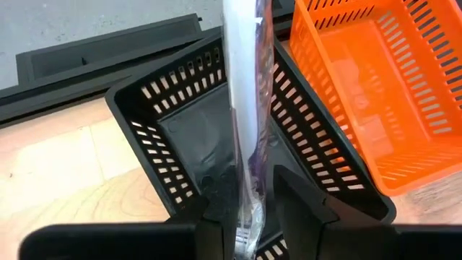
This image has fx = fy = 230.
Drag the orange bin at (376,48) horizontally toward the nearest side edge of the frame. Which of its sides is at the front, right or left? right
Where, left or right, would the orange bin at (376,48) be in a left-right mirrored copy of the picture? left
